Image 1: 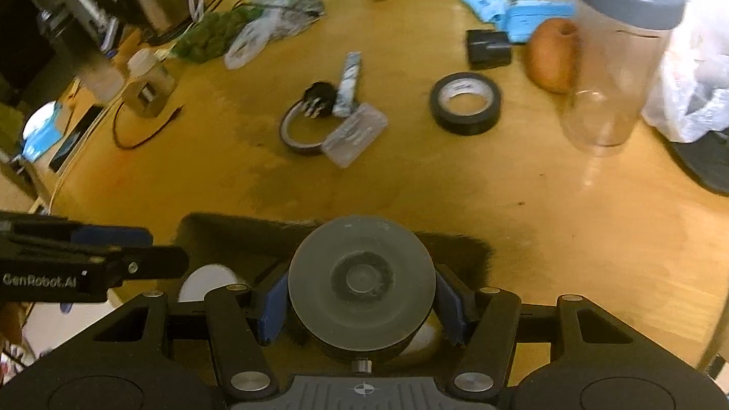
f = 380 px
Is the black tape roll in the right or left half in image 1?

right

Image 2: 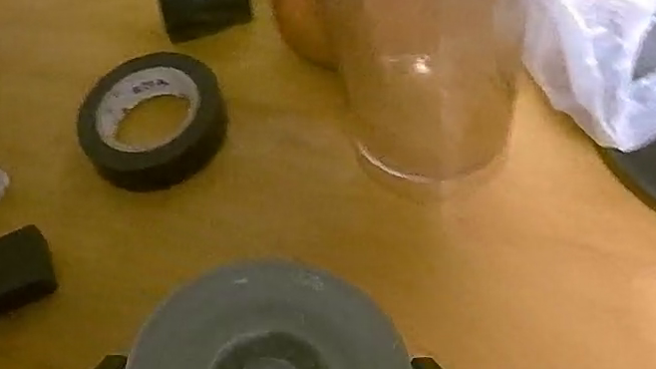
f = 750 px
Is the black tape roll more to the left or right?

left

